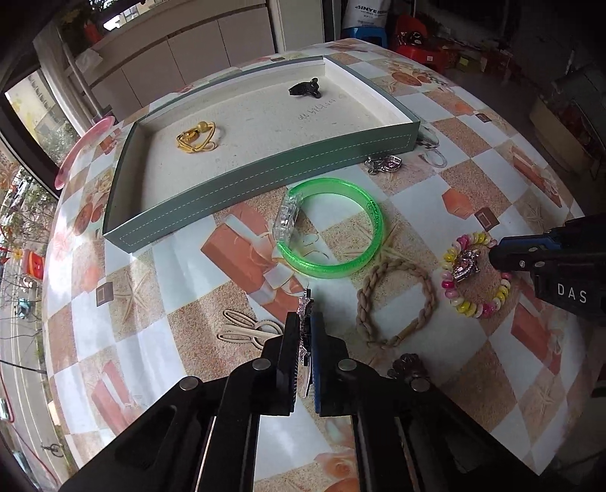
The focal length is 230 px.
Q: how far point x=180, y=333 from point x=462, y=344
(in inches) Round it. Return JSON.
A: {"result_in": 8}
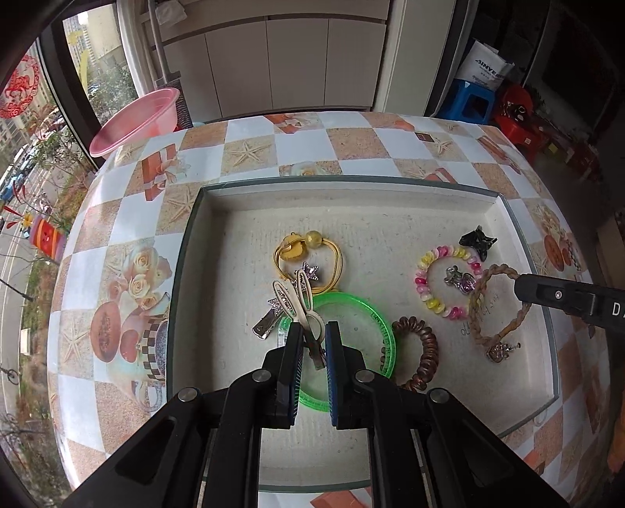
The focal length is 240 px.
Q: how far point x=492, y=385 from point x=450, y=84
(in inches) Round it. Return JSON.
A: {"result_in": 60}
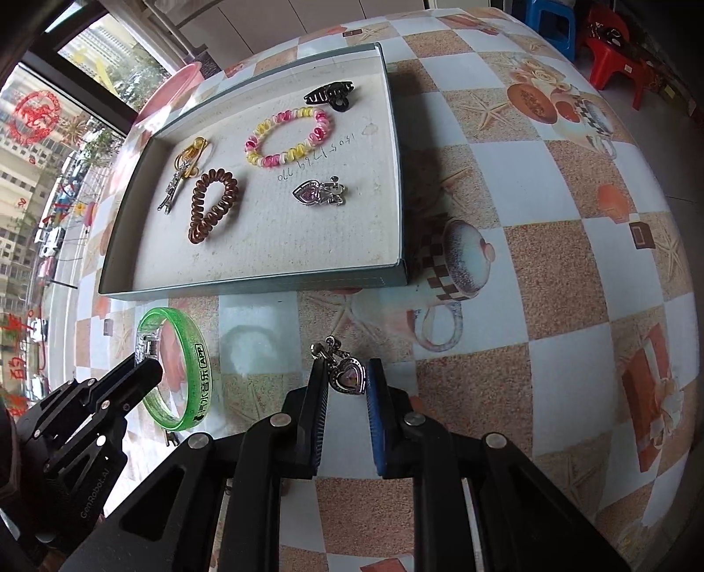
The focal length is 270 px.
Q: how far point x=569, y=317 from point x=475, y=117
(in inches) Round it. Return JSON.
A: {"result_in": 6}
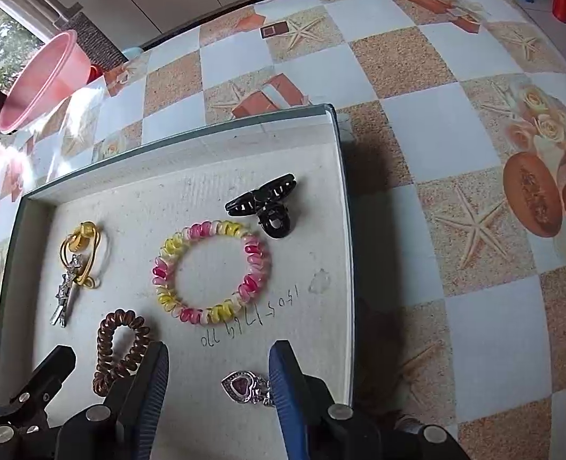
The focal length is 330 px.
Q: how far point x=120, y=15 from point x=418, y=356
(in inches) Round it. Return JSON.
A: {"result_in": 59}
